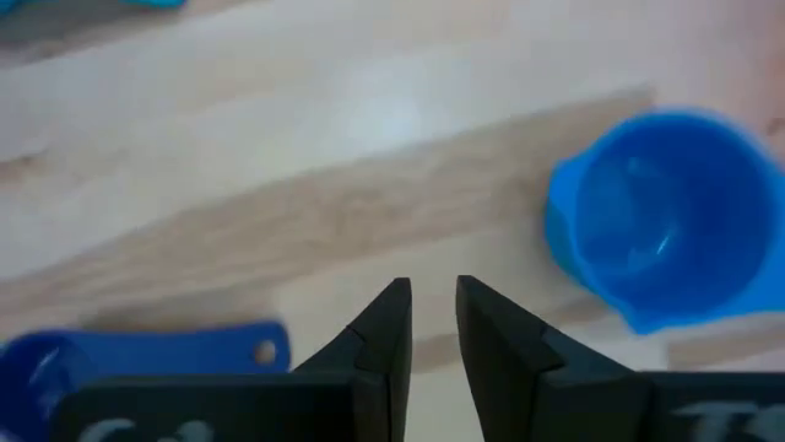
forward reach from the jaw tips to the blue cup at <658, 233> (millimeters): 72
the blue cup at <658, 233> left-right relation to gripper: right
